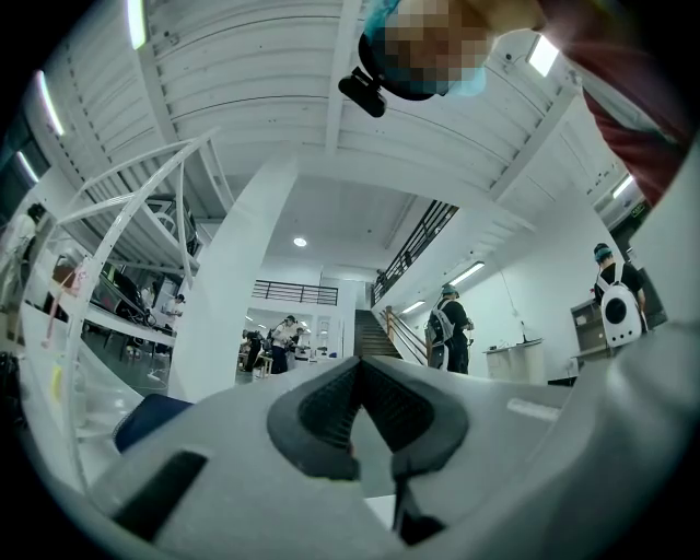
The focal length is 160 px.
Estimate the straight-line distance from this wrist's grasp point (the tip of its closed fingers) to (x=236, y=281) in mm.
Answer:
889

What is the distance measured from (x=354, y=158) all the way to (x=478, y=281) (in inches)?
141.79

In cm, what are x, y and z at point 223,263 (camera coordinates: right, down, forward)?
(-65.3, -7.4, 69.8)

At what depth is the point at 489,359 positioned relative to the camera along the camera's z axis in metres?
2.47

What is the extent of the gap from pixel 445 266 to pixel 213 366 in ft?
12.61

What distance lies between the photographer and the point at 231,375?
2.104ft

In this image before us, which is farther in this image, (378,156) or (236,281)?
(378,156)

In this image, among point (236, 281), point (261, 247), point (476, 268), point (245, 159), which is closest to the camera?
point (236, 281)

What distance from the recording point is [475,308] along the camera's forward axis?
326.2 centimetres

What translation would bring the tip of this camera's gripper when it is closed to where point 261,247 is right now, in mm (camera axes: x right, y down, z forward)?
(-589, -242, 841)

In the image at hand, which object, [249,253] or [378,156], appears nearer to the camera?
[249,253]

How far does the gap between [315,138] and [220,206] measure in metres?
1.17

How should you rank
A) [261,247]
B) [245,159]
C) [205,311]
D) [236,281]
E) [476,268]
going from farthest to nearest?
[476,268] → [245,159] → [261,247] → [236,281] → [205,311]

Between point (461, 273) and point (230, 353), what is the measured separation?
11.981 ft

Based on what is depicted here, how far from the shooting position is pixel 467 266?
133.04 inches

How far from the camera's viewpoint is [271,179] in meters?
1.01

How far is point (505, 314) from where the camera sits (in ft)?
8.19

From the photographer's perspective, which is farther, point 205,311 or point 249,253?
point 249,253

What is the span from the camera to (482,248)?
2.84 meters

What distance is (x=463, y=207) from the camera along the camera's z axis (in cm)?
169.1

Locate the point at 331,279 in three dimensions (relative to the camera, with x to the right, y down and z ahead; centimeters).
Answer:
(-80.1, 6.0, 582.9)

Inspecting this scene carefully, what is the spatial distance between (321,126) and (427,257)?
9.490ft

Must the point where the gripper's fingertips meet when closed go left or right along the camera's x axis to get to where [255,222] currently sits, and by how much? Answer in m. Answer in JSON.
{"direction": "left", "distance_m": 0.599}

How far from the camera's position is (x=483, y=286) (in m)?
3.10

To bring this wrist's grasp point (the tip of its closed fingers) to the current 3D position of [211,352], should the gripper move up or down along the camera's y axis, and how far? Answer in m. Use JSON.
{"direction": "down", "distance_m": 0.281}

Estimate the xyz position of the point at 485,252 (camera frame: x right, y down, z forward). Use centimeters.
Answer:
(272.6, -53.7, 291.0)

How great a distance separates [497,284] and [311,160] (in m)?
3.85
